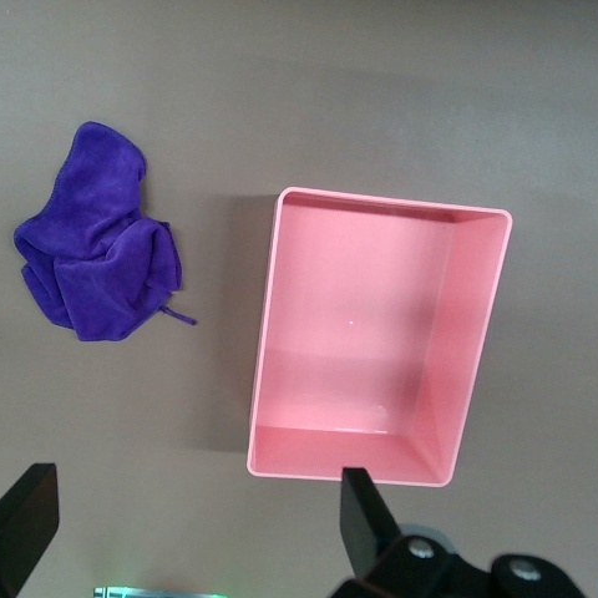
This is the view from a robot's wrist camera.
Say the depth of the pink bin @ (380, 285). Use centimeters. 59.7 cm.
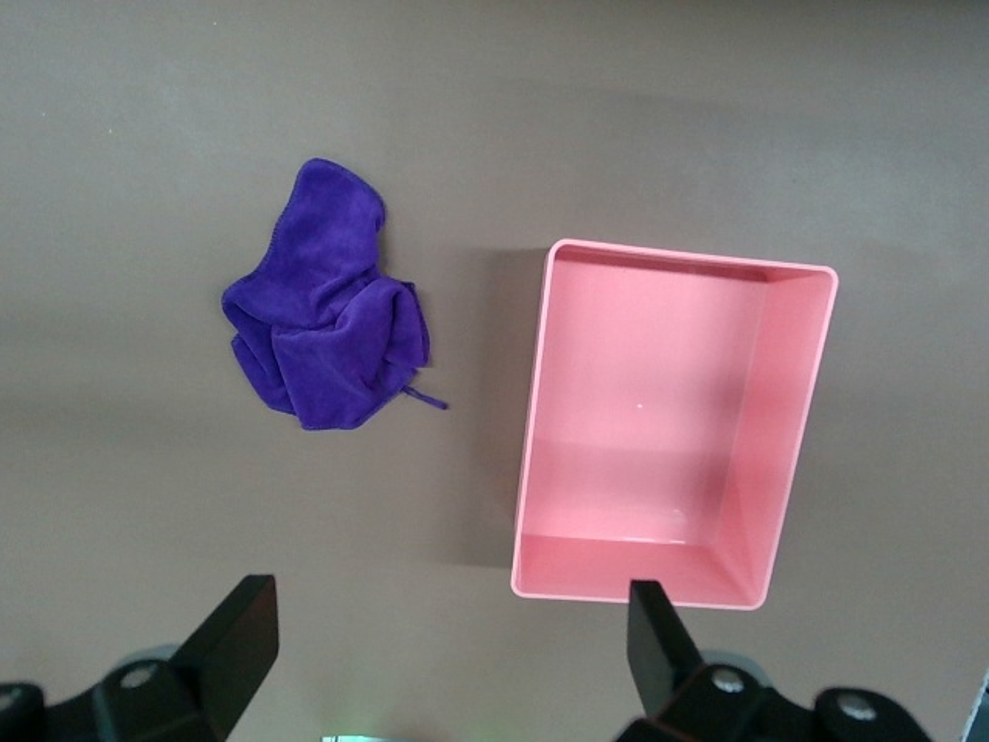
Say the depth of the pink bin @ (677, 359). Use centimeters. 59.8 cm.
